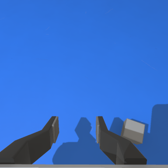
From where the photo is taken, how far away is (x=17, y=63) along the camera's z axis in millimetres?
214

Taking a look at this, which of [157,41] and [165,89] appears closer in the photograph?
[165,89]

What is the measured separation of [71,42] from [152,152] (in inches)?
8.34

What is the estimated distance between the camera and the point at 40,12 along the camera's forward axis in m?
0.294

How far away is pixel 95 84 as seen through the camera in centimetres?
17.9

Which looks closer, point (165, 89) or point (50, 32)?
point (165, 89)

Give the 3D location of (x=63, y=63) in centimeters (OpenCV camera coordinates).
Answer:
(-3.5, -3.5, 20.5)

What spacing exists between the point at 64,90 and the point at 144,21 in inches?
8.67

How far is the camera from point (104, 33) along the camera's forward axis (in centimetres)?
23.7

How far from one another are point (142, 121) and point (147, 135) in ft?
0.052

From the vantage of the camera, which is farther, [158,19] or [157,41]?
[158,19]

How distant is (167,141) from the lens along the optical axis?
133 millimetres

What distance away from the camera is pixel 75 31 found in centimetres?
24.7

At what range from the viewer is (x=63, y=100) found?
17.0cm

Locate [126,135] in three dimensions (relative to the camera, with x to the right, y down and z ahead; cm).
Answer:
(4.4, 5.3, 12.2)

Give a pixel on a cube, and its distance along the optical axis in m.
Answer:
(133, 131), 0.124 m

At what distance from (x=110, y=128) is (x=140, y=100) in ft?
0.186

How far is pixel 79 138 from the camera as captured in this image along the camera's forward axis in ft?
0.468
